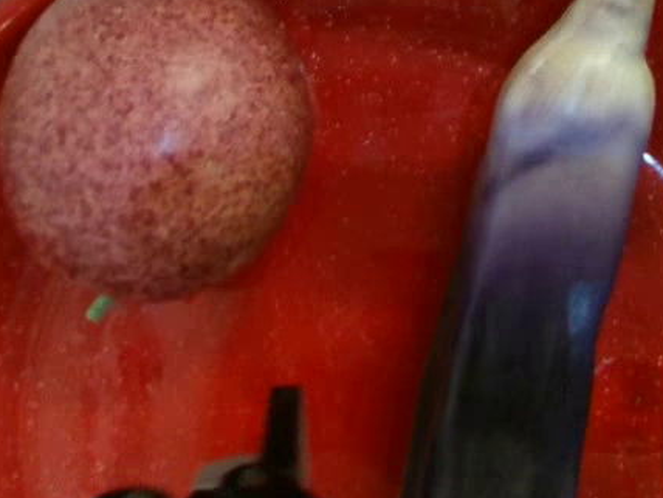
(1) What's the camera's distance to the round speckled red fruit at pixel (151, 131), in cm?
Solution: Looks like 16.5 centimeters.
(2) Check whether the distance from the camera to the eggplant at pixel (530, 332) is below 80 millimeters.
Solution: No
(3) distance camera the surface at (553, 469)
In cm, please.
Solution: Its depth is about 18.7 centimeters.
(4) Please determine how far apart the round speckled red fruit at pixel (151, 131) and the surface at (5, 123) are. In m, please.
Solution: I get 0.032 meters.
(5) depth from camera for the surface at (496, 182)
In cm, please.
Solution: It's 18.2 centimeters away.
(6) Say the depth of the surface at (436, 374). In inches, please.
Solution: The surface at (436, 374) sits about 7.8 inches away.
